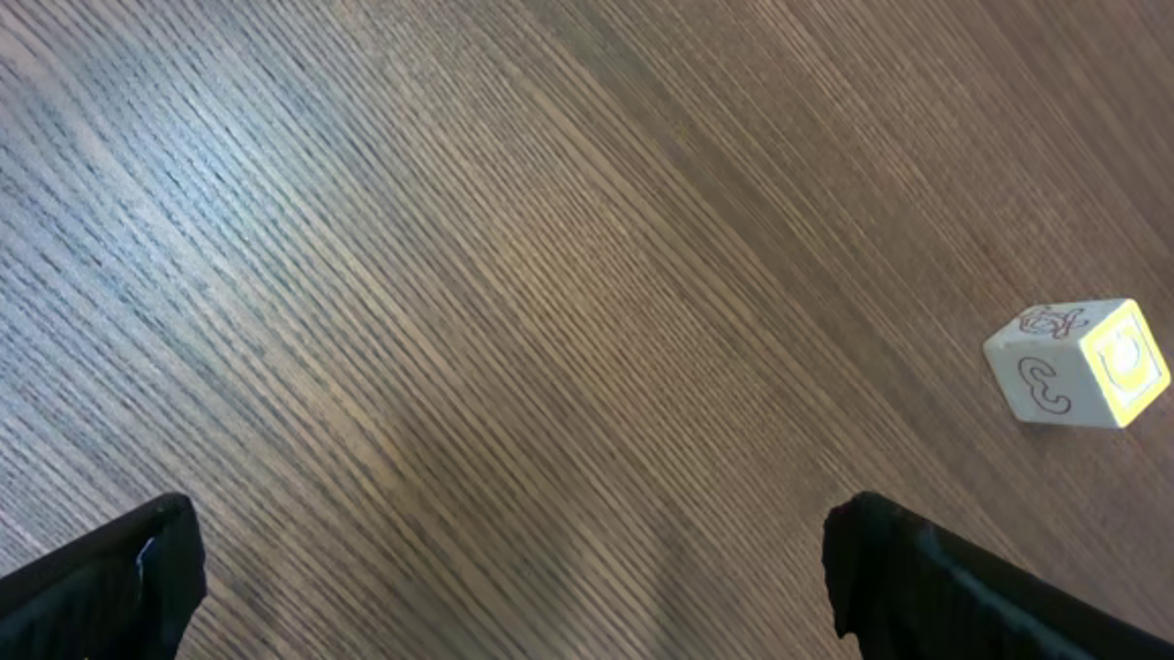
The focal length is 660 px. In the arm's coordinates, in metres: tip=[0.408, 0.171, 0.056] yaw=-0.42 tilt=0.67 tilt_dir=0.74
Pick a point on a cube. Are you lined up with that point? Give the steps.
Cube: pixel (1077, 362)
Where the gripper would land if it went straight down: (436, 472)
Gap right in the picture ≈ 0.187 m
Gap up in the picture ≈ 0.030 m
Picture right, in the arm's axes = (cos(yaw), sin(yaw)) = (cos(-0.42), sin(-0.42)) = (0.913, -0.408)
Picture up, in the arm's axes = (-sin(yaw), cos(yaw)) = (0.408, 0.913)
Move = gap right * picture right + gap up * picture up = 0.187 * (0.913, -0.408) + 0.030 * (0.408, 0.913) = (0.183, -0.049) m
Goal = tip + move = (0.408, 0.171) + (0.183, -0.049) = (0.591, 0.122) m
Distance to move = sqrt(0.183^2 + (-0.049)^2) = 0.189 m
Lined up (within 0.02 m)? 0.189 >= 0.02, so no
